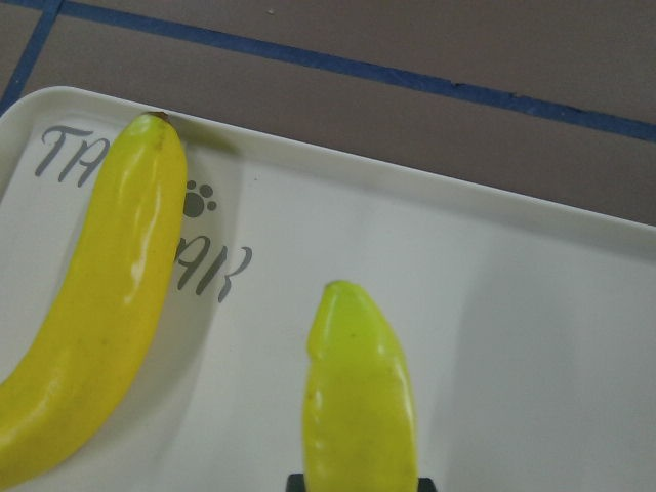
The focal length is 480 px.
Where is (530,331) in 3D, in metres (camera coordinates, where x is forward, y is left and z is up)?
(0.216, -0.091, -0.038)

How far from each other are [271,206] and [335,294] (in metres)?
0.084

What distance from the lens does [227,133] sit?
0.243 m

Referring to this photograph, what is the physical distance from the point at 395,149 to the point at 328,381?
0.137m

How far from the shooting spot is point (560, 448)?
0.666 ft

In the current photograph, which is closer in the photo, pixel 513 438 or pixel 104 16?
pixel 513 438

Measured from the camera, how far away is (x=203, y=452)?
0.691ft

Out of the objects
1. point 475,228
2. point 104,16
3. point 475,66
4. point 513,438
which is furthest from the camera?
point 104,16

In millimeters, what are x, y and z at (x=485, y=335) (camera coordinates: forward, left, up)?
(217, -71, -40)

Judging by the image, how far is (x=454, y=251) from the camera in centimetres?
22.7

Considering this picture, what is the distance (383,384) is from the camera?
145 mm

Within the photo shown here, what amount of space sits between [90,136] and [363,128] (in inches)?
5.71

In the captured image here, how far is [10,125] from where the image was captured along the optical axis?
249mm

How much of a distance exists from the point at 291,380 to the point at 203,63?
6.97 inches

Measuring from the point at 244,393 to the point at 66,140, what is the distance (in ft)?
0.539

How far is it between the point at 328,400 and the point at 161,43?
223 mm

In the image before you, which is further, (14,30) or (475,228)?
(14,30)

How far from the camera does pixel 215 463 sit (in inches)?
8.23

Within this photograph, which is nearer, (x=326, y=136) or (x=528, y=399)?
(x=528, y=399)

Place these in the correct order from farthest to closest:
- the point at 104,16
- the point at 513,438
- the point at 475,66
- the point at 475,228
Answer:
the point at 104,16
the point at 475,66
the point at 475,228
the point at 513,438

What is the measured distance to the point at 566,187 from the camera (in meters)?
0.234

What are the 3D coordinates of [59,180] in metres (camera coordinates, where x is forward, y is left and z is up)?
(0.249, 0.140, 0.035)

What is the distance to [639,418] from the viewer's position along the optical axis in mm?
204
